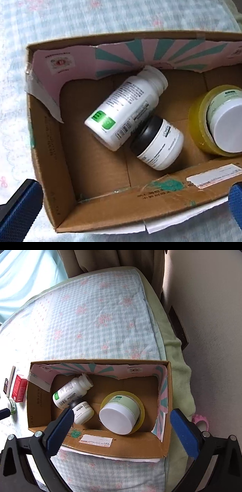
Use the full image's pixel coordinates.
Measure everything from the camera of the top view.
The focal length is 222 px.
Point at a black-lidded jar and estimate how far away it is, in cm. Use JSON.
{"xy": [158, 140], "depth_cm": 24.0}
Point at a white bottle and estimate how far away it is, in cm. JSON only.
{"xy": [126, 112], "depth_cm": 24.0}
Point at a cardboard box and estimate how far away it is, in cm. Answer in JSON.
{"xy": [62, 172], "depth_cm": 22.6}
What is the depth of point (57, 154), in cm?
22.9
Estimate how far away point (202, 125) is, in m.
0.268
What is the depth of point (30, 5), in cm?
27.9
